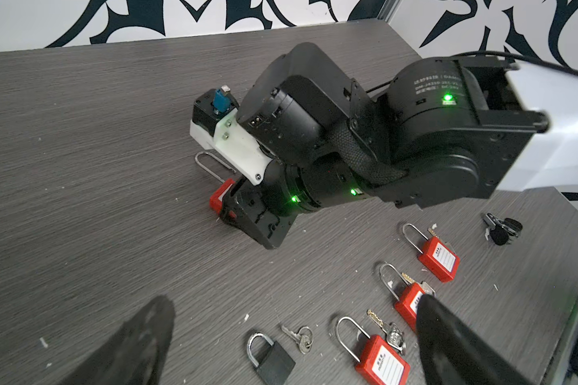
**After rotating the photo 90 degrees counterclockwise, is the black padlock at (274, 369) lower or higher than the red padlock at (381, 366)?
A: lower B: higher**
A

**Should the camera swing left or right to carry the red padlock at (381, 366) away from the centre of the view?
A: left B: right**
A

